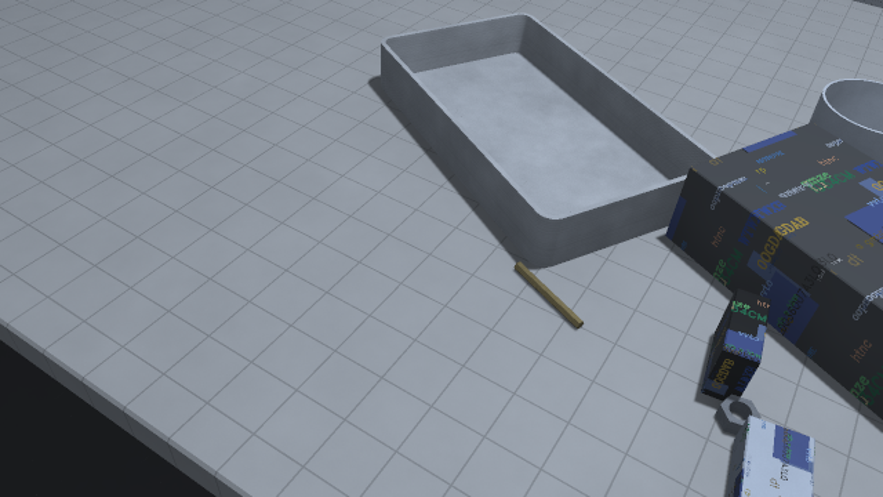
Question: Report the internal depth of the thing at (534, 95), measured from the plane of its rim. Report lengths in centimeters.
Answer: 4.0

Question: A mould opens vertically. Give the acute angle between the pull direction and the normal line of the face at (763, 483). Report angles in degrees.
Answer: 0

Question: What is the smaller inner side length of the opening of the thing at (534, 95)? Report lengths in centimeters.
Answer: 15.0

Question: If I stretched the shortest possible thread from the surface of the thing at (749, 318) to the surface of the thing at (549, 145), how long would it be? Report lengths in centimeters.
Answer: 9.3

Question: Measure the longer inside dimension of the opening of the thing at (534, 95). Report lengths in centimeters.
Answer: 26.4

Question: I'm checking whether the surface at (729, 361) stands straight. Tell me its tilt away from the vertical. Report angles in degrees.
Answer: 0

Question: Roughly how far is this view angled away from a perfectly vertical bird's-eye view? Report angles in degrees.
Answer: 47

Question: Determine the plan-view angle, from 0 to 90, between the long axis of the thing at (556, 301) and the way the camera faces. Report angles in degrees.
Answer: 37

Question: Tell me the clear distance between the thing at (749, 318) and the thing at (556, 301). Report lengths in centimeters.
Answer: 7.7

